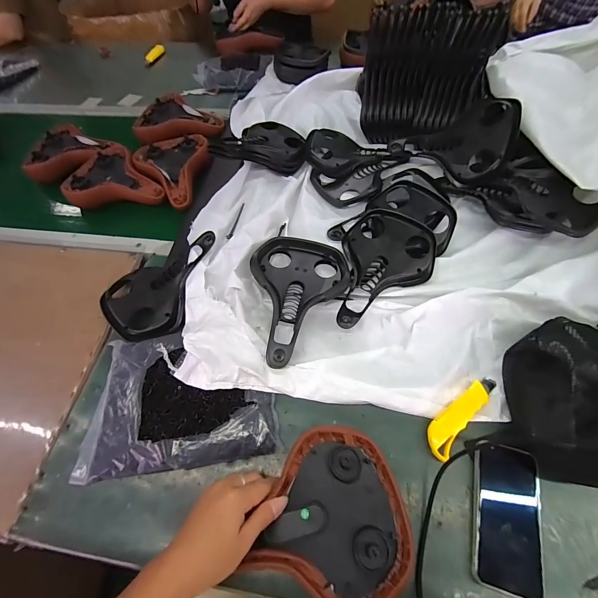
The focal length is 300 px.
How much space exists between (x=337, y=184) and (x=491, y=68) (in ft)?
1.413

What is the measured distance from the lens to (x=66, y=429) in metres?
0.486

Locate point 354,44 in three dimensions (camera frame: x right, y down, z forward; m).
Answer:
(0.184, -0.839, 0.991)

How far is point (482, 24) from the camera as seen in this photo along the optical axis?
0.579m

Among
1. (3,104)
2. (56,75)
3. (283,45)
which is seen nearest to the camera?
(283,45)

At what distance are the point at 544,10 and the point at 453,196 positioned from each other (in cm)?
92.2

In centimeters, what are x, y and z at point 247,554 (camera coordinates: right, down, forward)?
(-5.9, 29.5, 34.7)

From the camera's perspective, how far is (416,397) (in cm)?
47.0

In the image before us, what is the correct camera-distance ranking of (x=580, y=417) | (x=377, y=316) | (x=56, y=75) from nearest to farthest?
(x=580, y=417) → (x=377, y=316) → (x=56, y=75)

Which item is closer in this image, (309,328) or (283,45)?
(309,328)

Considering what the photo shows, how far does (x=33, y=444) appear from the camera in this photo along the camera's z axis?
497 millimetres

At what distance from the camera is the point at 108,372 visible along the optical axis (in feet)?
1.660

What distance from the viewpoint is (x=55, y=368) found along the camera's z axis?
2.236ft

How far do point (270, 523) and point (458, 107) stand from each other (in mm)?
836

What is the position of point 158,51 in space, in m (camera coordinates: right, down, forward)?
(-0.563, -0.993, 1.206)

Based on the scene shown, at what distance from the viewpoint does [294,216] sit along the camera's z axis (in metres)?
0.651

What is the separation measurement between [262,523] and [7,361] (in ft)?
2.171

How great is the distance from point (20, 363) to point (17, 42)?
1788mm

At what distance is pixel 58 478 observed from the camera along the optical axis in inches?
17.66

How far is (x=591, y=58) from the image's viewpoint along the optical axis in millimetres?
666

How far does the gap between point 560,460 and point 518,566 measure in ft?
0.459

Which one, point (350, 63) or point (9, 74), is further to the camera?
point (9, 74)
